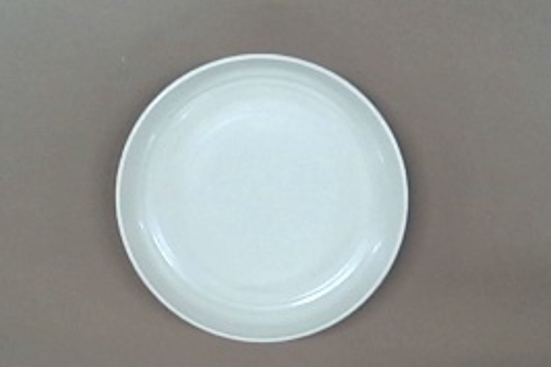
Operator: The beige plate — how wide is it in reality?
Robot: 20.1 centimetres
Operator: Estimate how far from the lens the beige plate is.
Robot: 56.3 centimetres
